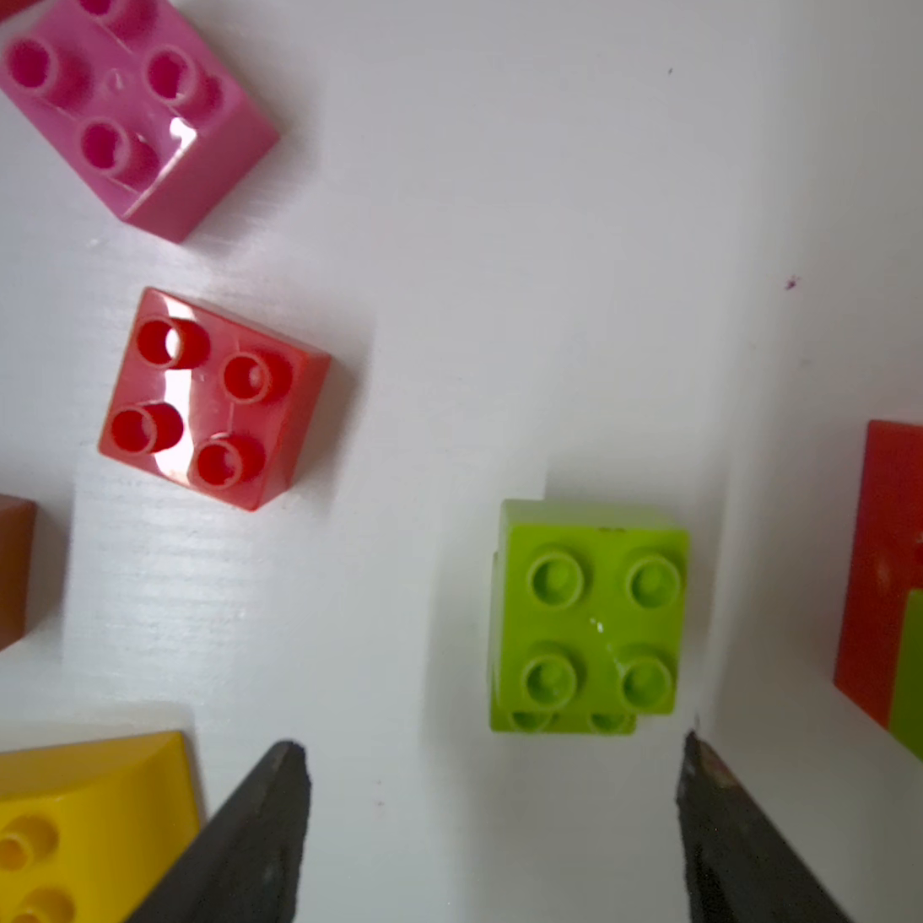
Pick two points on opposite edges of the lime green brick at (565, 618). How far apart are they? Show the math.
Actual size ≈ 3.6 cm
Opposite edges: (492, 614), (683, 625)
Size in pixels = sqrt((683 - 492)^2 + (625 - 614)^2) = 191 px
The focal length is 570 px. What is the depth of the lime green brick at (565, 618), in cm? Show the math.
Depth = focal length * actual size / size in pixels = 570 * 3.6 / 191 = 10.7 cm
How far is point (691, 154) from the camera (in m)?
0.12
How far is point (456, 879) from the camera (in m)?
0.14
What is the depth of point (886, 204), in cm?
12.6
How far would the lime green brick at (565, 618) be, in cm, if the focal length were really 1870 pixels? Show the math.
Depth = focal length * actual size / size in pixels = 1870 * 3.6 / 191 = 35.2 cm
